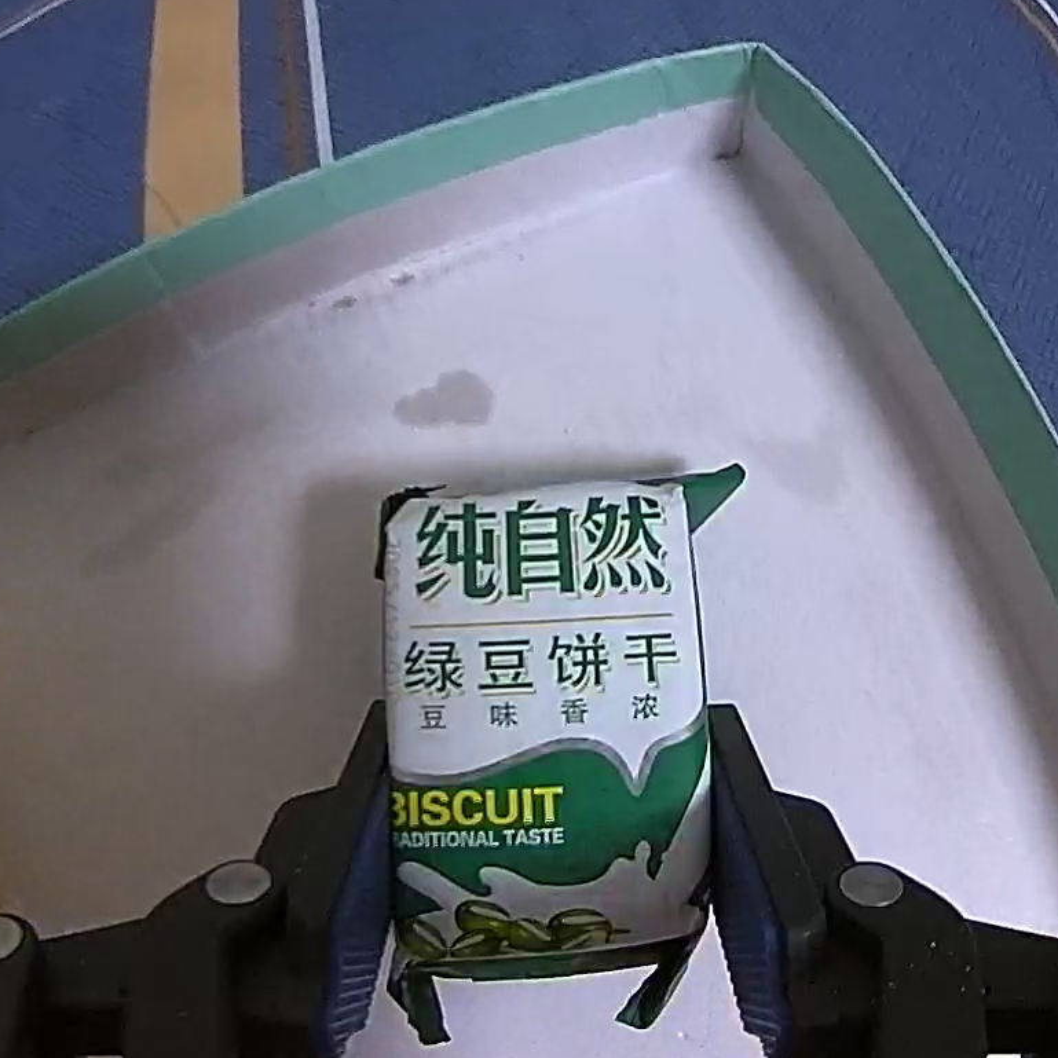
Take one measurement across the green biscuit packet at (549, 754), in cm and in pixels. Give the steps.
Actual span ≈ 3.9 cm
Opposite edges: (390, 758), (707, 751)
Span in the image = √((707 - 390)² + (758 - 751)²) = 317 px
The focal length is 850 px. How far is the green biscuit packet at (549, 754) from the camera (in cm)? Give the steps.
Distance from the camera = focal length · actual span / span in the image = 850 · 3.9 / 317 = 10.5 cm
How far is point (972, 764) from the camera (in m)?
0.12
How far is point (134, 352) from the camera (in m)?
0.15
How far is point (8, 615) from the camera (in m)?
0.14
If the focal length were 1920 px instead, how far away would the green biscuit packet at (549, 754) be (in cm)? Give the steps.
Distance from the camera = focal length · actual span / span in the image = 1920 · 3.9 / 317 = 23.6 cm
